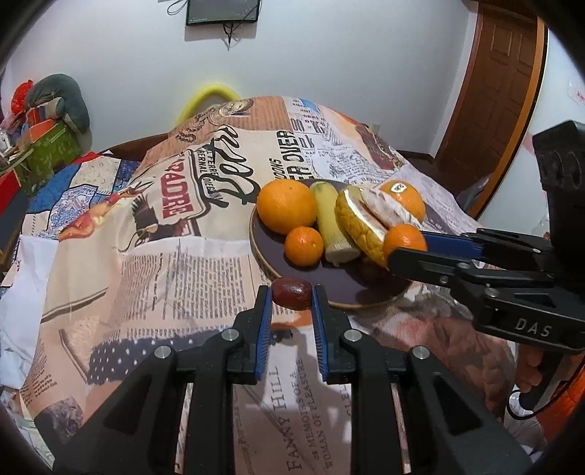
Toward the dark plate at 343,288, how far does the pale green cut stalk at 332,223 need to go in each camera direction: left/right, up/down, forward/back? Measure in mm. right by 7 / down by 61 / back by 23
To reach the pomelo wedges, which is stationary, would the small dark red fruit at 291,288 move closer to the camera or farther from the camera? farther
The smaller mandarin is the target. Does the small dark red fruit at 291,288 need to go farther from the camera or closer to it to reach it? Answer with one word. farther
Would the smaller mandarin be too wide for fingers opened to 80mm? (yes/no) No.
